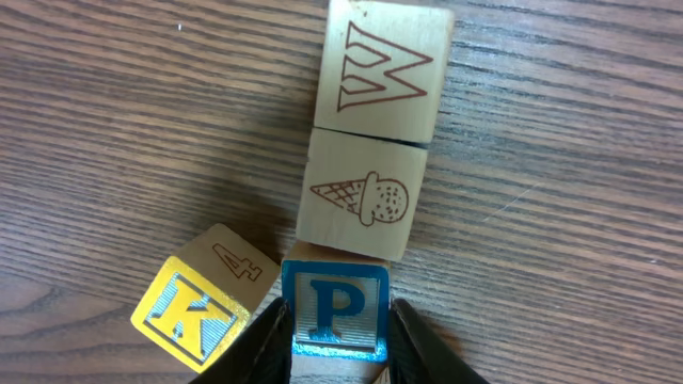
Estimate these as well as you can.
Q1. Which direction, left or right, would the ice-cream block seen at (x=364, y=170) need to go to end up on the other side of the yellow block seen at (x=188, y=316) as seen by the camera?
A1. left

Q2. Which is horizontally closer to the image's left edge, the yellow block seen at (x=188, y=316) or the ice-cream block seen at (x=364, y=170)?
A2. the yellow block

